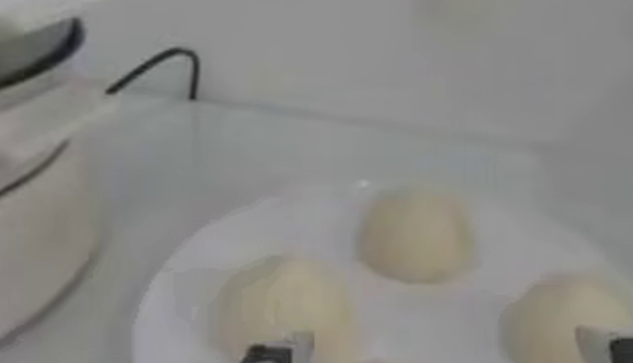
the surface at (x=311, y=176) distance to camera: 0.586 metres.
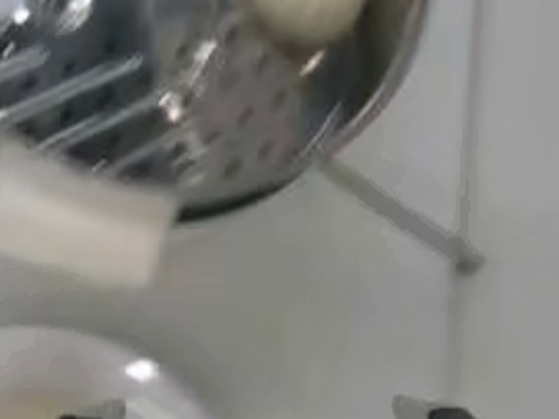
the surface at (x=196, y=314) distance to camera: 0.521 metres.
